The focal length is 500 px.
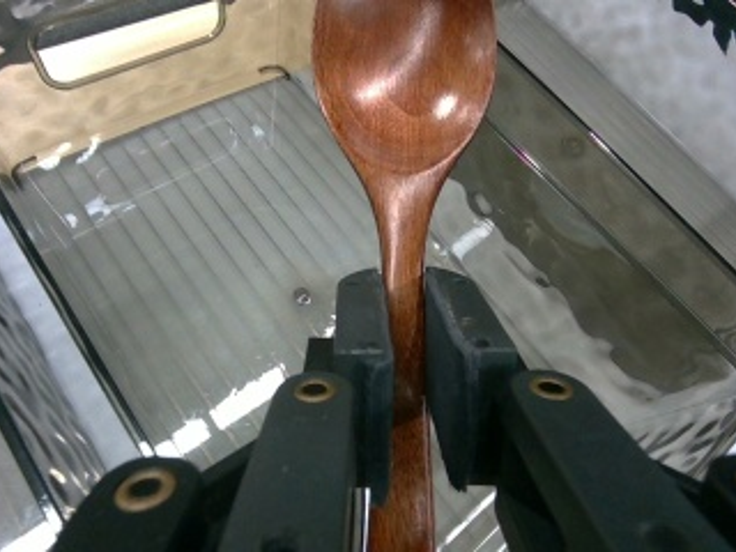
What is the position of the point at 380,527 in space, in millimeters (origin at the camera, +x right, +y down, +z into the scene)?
(2, 44, 87)

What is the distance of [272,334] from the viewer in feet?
0.686

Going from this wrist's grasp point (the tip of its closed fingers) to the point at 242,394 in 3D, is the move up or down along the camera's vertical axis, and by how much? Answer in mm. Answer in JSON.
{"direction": "down", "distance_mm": 39}

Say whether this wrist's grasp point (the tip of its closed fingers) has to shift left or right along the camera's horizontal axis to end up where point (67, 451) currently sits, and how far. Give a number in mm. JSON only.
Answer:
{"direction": "left", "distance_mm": 94}

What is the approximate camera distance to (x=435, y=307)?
0.286ft

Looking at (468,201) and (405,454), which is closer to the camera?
(405,454)

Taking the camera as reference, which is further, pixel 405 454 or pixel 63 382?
pixel 63 382

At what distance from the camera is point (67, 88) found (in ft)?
0.692

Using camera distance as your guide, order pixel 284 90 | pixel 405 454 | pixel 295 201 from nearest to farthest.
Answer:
pixel 405 454, pixel 295 201, pixel 284 90

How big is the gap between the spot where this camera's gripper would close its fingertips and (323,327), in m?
0.106

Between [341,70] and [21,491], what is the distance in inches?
7.00

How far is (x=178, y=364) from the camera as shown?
19.7 cm

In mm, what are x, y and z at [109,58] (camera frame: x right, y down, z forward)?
(-113, -95, 214)

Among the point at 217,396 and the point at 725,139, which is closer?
the point at 217,396

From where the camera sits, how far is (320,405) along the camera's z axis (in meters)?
0.066

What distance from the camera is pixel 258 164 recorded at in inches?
9.76

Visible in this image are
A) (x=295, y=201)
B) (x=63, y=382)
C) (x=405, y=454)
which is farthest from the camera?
(x=295, y=201)

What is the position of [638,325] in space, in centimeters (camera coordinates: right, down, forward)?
(9.6, 1.8, 17.8)

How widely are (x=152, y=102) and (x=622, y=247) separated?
0.713ft

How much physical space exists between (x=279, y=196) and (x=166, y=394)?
0.104m

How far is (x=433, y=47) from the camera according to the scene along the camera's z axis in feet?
0.295

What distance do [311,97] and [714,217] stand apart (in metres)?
0.240

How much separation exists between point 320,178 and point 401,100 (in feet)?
0.539

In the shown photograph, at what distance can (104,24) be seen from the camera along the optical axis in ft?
0.676

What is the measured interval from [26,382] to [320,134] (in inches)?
7.01

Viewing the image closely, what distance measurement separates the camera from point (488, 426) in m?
0.074

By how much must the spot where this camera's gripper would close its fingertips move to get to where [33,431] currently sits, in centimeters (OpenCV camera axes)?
(-9.1, 3.1, 0.7)
